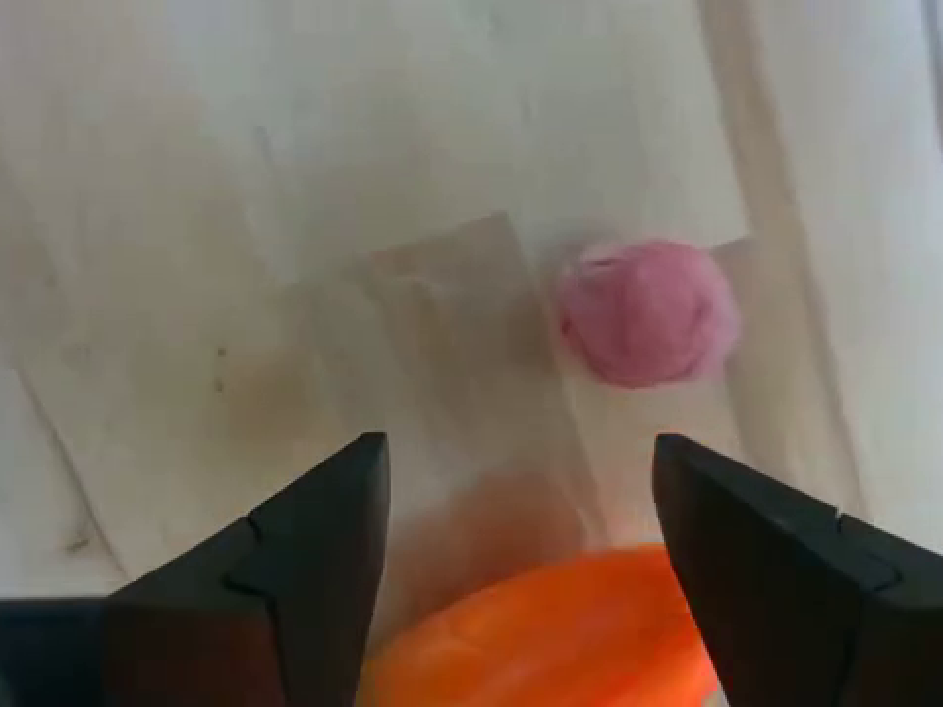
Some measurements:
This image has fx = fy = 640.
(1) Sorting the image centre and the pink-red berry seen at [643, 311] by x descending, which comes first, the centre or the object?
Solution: the object
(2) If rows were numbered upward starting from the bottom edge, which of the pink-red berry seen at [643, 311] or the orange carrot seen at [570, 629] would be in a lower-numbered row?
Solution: the orange carrot
